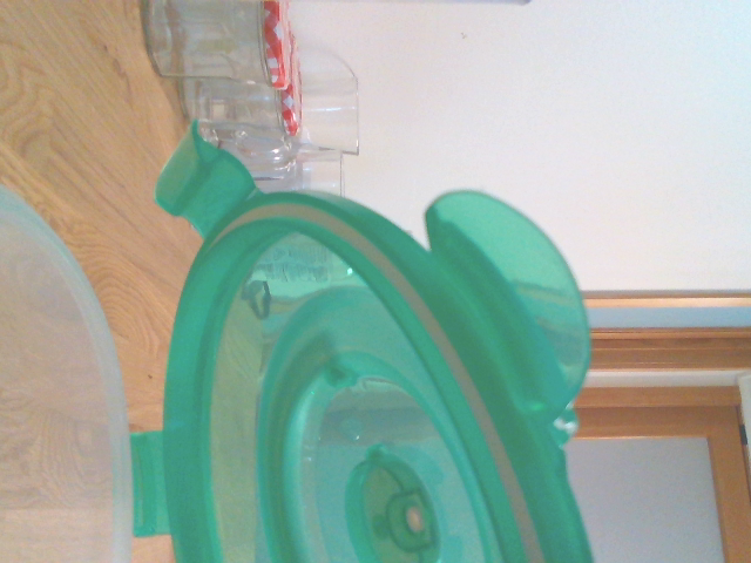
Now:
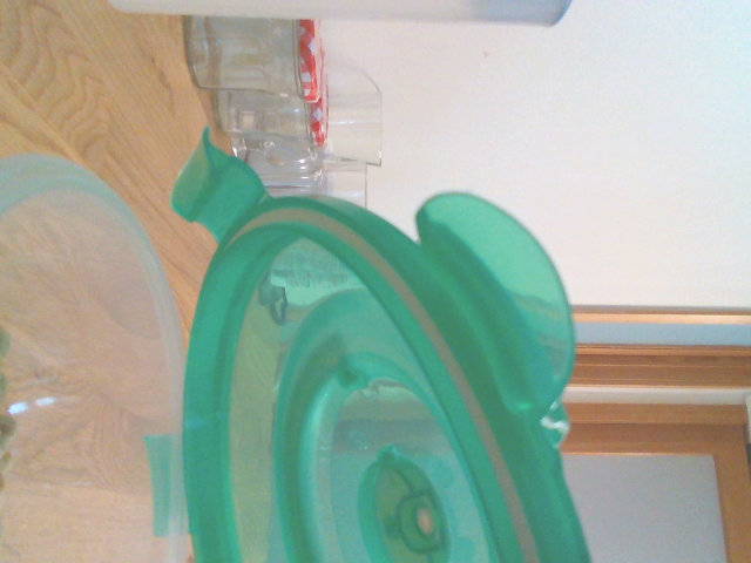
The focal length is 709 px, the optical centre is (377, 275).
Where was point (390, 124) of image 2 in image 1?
[368, 111]
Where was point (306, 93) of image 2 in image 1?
[274, 79]
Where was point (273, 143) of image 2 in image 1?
[246, 133]
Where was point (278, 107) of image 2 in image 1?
[247, 95]
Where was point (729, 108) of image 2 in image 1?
[717, 88]
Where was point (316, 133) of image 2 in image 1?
[288, 121]
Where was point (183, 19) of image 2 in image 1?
[141, 3]
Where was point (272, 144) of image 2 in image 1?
[244, 134]
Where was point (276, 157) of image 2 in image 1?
[248, 148]
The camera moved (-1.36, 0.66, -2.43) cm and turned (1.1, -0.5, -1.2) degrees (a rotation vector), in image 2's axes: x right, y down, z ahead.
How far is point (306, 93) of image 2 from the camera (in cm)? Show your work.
Same point in image 1: (274, 79)
Lens distortion: small
Without the rotation = (274, 79) rotated by (-1.1, 0.5, 1.2) degrees = (285, 92)
Disparity in x = 285 - 306 = -21 px
Pixels from centre = 285 - 377 = -92 px
Depth = (focal length × move right - pixels from centre × move ahead) / disparity = (709 × (-1.36) - (-92) × (-2.43)) / (-21) = (-964.24 - 223.56) / (-21) = -1187.8 / (-21) = 56.6 cm
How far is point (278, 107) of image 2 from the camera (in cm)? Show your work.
Same point in image 1: (247, 95)
Lens distortion: small
Without the rotation = (247, 95) rotated by (-1.1, 0.5, 1.2) degrees = (258, 107)
Disparity in x = 258 - 278 = -20 px
Pixels from centre = 258 - 377 = -119 px
Depth = (focal length × move right - pixels from centre × move ahead) / disparity = (709 × (-1.36) - (-119) × (-2.43)) / (-20) = (-964.24 - 289.17) / (-20) = -1253.41 / (-20) = 62.7 cm
